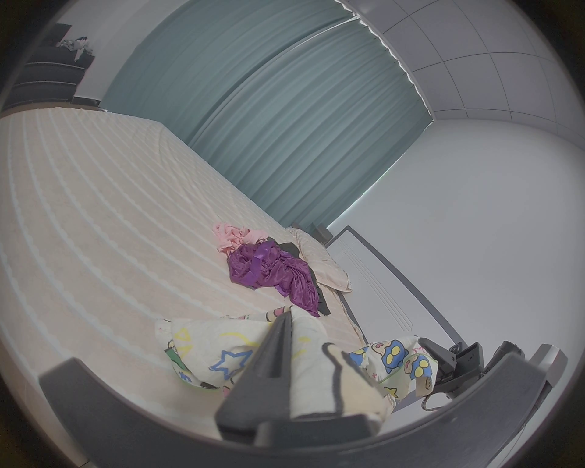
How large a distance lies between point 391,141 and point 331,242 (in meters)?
1.46

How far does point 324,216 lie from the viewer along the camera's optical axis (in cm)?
189.1

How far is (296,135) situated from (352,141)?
624mm

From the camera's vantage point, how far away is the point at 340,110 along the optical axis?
1.35 m

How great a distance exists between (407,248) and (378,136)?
53.68 inches

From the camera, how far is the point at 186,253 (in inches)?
15.36

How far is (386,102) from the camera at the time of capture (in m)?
1.34

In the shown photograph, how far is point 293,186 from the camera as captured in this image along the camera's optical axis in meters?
1.66

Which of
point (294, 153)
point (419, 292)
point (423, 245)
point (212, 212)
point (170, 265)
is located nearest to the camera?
point (170, 265)

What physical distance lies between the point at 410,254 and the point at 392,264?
0.14 m

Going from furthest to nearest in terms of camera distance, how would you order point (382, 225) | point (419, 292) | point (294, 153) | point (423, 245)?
point (294, 153), point (382, 225), point (423, 245), point (419, 292)

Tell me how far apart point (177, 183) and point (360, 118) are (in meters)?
1.83

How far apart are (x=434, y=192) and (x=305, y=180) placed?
1.26 m

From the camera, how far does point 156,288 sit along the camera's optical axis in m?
0.26

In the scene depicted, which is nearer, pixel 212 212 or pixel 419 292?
pixel 212 212

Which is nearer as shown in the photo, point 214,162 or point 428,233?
point 428,233

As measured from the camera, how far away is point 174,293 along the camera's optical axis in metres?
0.28

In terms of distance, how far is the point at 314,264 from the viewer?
1037 millimetres

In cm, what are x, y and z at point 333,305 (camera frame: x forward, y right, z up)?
(92.9, 27.0, -45.9)

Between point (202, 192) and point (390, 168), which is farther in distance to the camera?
point (390, 168)

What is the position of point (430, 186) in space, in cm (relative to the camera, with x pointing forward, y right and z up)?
(109.8, 125.2, 42.1)

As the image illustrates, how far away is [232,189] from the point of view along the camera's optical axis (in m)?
1.13

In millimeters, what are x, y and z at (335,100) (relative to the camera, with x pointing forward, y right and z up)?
(1302, 464, 1378)
